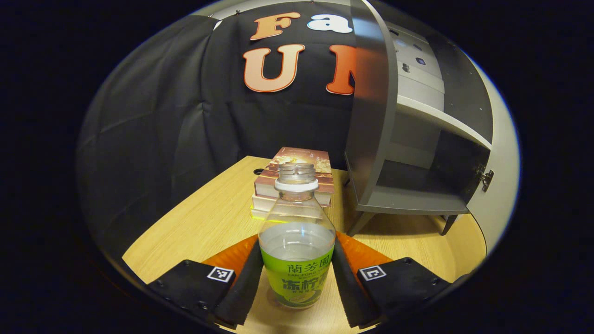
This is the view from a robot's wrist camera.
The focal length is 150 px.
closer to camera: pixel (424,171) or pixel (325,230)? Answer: pixel (325,230)
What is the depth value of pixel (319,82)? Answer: ~53 cm
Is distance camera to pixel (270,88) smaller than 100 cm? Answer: yes
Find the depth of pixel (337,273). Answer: ~8 cm
